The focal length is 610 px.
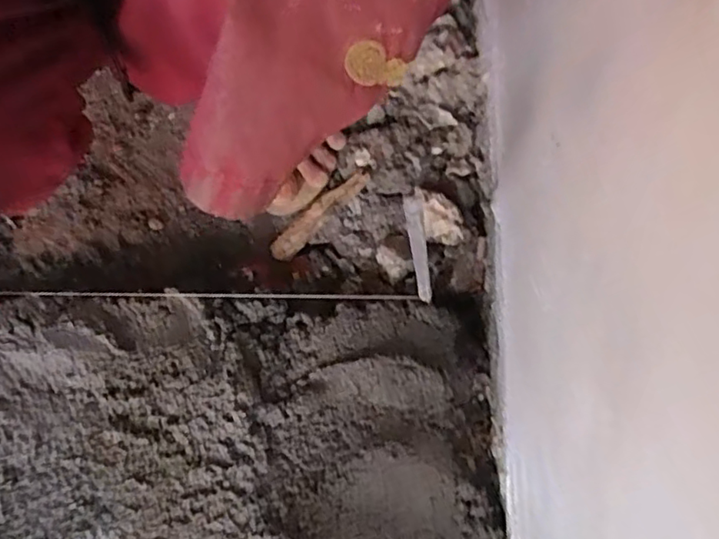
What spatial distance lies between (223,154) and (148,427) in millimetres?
345

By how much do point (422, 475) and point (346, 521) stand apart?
71 millimetres

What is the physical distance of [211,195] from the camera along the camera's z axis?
0.738 ft

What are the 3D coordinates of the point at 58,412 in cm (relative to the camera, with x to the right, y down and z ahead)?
(-25.2, 11.9, 49.1)

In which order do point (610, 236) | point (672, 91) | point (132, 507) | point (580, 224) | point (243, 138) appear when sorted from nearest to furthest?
point (243, 138), point (672, 91), point (610, 236), point (580, 224), point (132, 507)

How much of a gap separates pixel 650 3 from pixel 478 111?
0.335 m

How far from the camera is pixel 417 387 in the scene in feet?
1.666

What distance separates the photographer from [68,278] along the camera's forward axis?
0.567 metres

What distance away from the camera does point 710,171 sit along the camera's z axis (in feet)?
0.724

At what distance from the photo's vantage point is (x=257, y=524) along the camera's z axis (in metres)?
0.476

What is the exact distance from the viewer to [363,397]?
509mm

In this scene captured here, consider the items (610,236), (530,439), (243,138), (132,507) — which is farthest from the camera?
(132,507)

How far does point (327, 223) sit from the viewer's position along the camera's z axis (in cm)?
58.3

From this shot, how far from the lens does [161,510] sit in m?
0.476

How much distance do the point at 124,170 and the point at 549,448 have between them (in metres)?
0.459

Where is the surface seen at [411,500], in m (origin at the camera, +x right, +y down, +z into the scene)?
(0.041, 0.186, 0.491)

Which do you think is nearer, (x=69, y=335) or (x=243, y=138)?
(x=243, y=138)

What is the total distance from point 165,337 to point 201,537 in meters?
0.164

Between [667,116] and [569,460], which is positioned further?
[569,460]

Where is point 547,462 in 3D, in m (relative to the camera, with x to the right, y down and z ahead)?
(0.114, 0.118, 0.379)

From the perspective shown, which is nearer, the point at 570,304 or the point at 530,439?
the point at 570,304

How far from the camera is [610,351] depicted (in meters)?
0.295

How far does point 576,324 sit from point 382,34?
0.642ft
